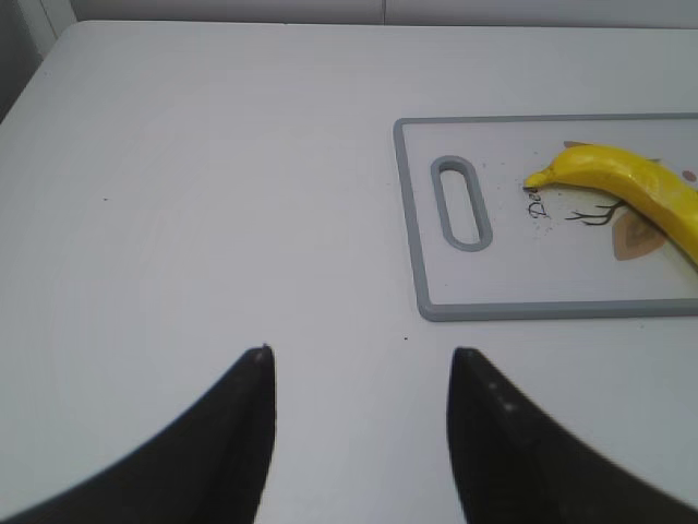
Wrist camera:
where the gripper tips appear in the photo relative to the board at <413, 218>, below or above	below
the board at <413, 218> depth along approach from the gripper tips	32.8cm
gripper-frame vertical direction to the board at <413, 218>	down
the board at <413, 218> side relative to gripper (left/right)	right
